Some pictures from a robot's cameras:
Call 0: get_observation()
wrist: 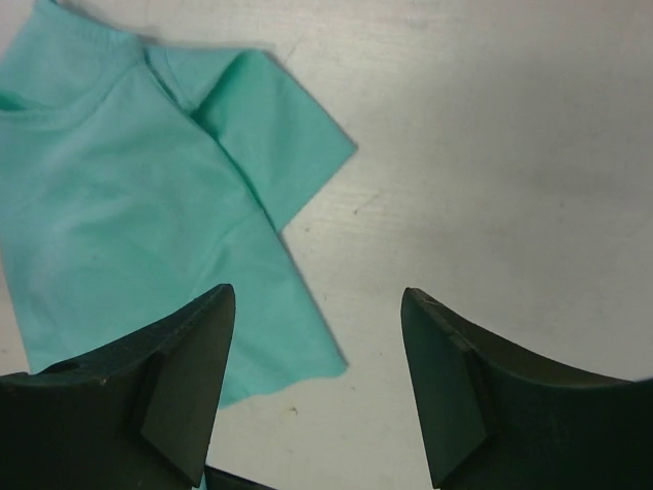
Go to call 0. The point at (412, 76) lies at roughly 22.2cm from the camera.
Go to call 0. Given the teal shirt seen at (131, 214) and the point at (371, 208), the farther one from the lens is the teal shirt seen at (131, 214).
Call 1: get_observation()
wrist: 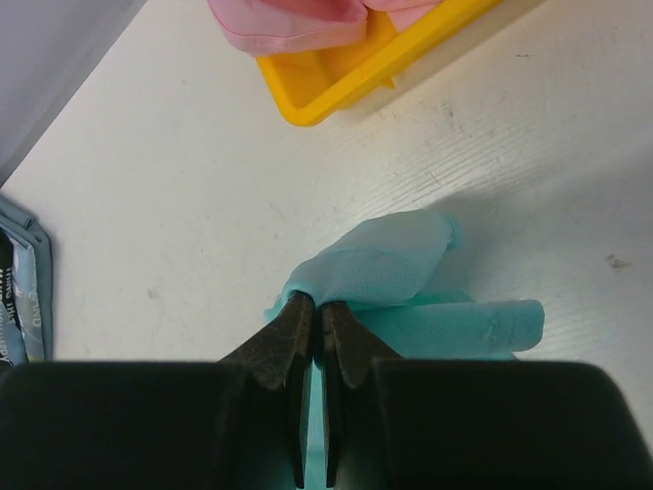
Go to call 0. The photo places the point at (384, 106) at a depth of 23.2cm.
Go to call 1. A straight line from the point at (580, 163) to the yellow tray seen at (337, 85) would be 15.5cm long.
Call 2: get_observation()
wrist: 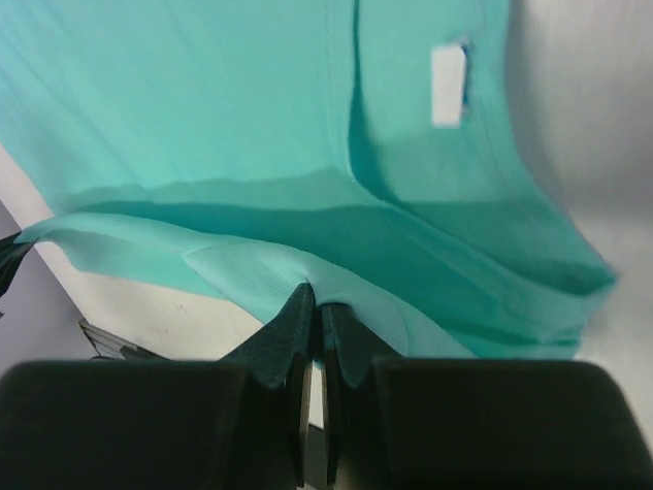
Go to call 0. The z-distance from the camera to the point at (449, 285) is 26.2cm.
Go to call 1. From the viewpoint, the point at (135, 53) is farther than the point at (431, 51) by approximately 14.3cm.
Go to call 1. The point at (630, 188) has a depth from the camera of 23.5cm.
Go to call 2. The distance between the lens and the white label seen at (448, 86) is 14.6cm.
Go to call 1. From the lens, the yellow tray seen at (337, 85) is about 24.4cm away.
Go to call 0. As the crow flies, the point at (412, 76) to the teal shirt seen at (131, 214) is 22.4cm.
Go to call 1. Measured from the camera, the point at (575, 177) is 24.7cm away.
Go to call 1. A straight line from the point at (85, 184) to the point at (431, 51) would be 44.3cm long.
